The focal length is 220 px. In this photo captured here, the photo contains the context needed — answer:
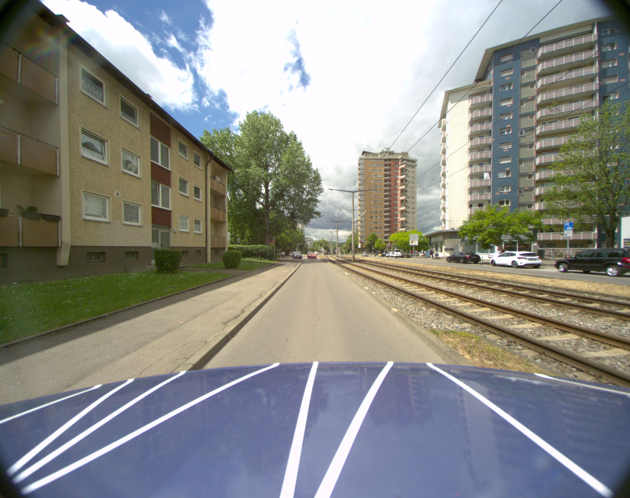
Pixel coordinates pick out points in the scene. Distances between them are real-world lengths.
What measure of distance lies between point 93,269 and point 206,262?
966cm

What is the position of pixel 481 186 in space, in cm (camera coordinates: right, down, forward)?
(3300, -1305, 4429)

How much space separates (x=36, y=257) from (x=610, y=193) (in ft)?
170

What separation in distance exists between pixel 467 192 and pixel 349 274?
4543 centimetres

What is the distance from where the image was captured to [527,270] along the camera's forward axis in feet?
61.3

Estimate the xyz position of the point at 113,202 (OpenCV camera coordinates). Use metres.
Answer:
(-10.10, -2.41, 11.02)

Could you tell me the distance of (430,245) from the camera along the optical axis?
52.6 meters

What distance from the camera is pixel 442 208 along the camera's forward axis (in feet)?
180

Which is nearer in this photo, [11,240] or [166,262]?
[11,240]

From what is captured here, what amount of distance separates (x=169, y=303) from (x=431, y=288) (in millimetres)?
10284

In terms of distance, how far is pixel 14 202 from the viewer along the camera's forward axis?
8.19 m

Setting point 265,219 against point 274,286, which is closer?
point 274,286

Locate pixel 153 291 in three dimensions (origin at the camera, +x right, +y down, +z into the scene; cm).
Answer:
(-565, 139, 769)

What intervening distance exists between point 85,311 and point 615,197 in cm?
4469

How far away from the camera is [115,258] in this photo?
36.5 feet

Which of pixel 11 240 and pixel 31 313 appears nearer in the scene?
pixel 31 313

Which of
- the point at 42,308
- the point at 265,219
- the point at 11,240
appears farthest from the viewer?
the point at 265,219

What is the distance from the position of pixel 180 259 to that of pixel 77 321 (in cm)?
686

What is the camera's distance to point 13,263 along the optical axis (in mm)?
7447

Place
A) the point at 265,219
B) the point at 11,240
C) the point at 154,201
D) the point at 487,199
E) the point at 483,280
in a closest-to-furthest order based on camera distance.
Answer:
the point at 11,240 → the point at 483,280 → the point at 154,201 → the point at 265,219 → the point at 487,199

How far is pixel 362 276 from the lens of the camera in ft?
46.3

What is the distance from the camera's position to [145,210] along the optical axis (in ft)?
42.8

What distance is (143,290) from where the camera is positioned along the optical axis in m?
7.70
